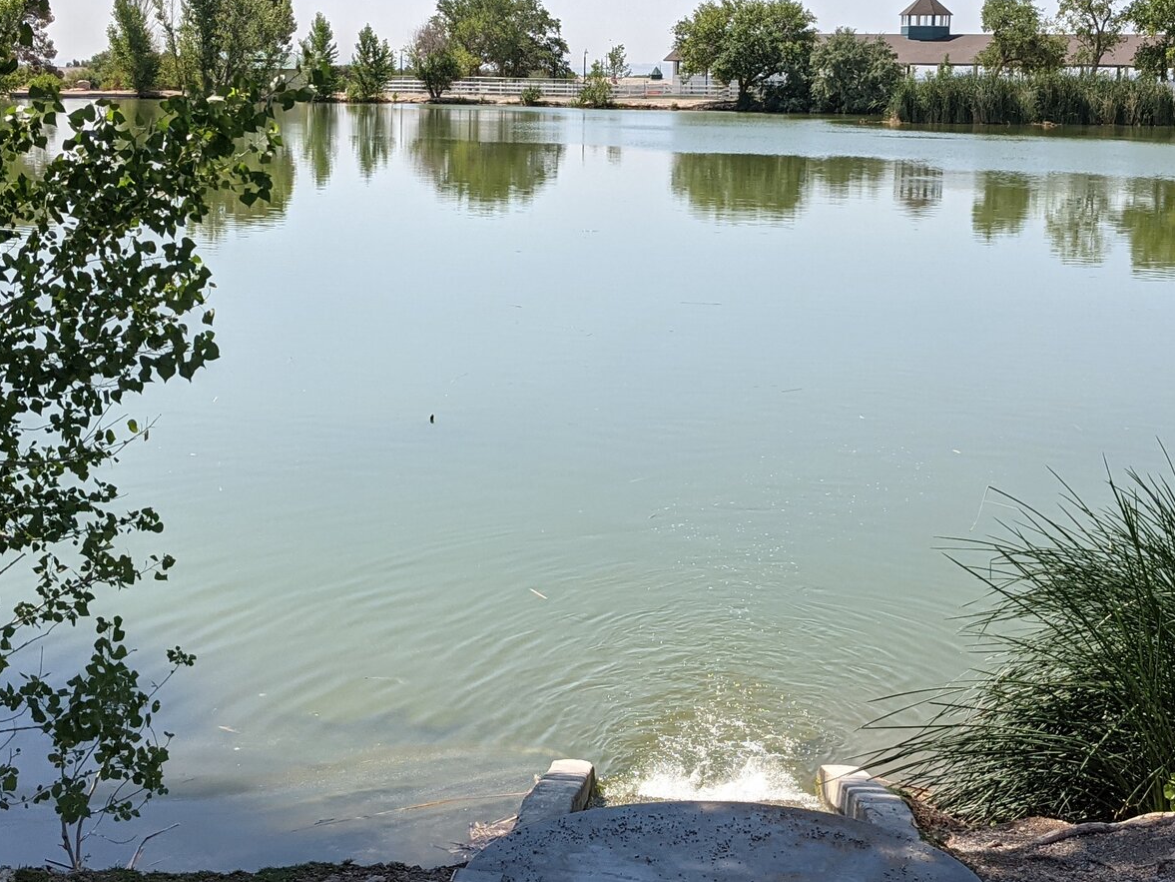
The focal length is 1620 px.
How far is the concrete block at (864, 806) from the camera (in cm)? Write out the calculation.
Opposite edges: (819, 780), (914, 816)
Real span ≈ 35.2 cm
Span in pixels = √((914 - 819)² + (816 - 780)²) = 102 px
Depth = focal length × real span / span in pixels = 1620 × 35.2 / 102 = 559.1 cm
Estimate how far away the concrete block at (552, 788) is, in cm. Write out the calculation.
Opposite edges: (515, 817), (598, 795)
Real span ≈ 29.6 cm
Span in pixels = √((598 - 515)² + (817 - 795)²) = 86 px
Depth = focal length × real span / span in pixels = 1620 × 29.6 / 86 = 557.6 cm
